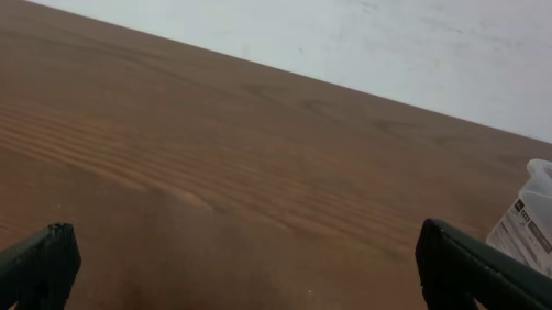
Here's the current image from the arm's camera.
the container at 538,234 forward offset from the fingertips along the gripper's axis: 15.2 centimeters
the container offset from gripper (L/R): right: 25.3 centimeters
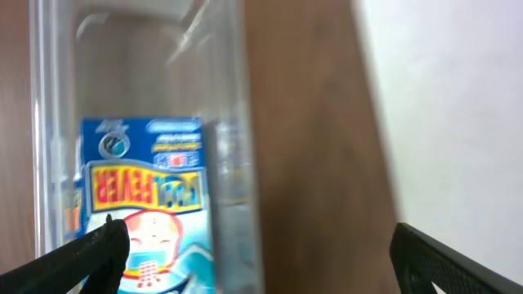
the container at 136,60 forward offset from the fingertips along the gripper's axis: 20.2 centimeters
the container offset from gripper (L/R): left: 12.3 centimeters
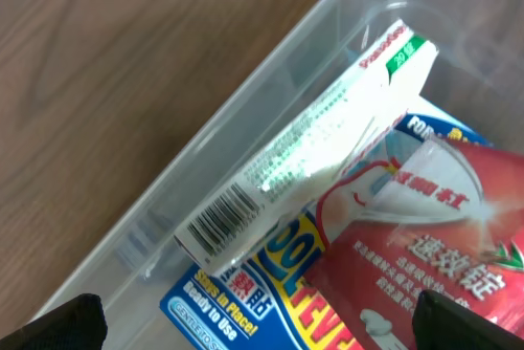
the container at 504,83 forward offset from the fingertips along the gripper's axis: 13.7 centimeters
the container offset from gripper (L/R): right: 15.2 centimeters
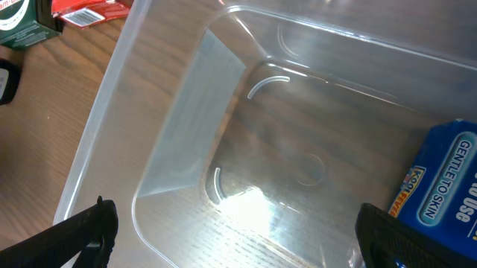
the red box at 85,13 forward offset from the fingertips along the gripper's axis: 14.5 centimeters
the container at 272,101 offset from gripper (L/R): right: 2.4 centimeters
